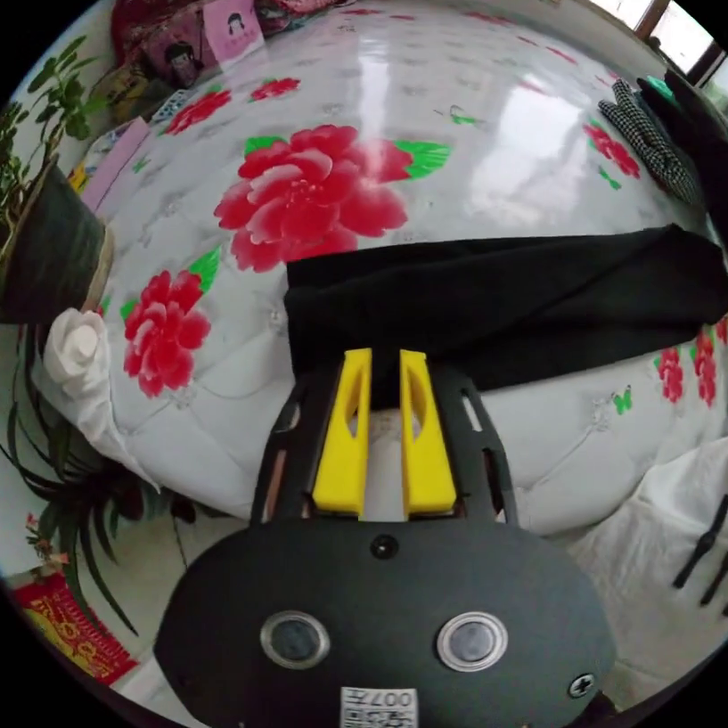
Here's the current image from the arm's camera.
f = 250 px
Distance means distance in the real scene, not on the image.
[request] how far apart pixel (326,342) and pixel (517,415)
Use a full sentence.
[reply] In the real scene, pixel (326,342) and pixel (517,415) are separated by 193 millimeters, point to point.
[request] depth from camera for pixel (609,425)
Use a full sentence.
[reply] The distance from the camera to pixel (609,425) comes out to 196 millimeters.
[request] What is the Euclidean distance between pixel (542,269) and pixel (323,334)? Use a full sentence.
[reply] The actual distance between pixel (542,269) and pixel (323,334) is close to 242 millimeters.
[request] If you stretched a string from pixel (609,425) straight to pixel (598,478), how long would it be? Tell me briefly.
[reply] The straight-line distance between pixel (609,425) and pixel (598,478) is 65 millimeters.
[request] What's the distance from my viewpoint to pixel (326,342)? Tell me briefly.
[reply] Along the camera's viewing axis, pixel (326,342) is 223 millimeters out.
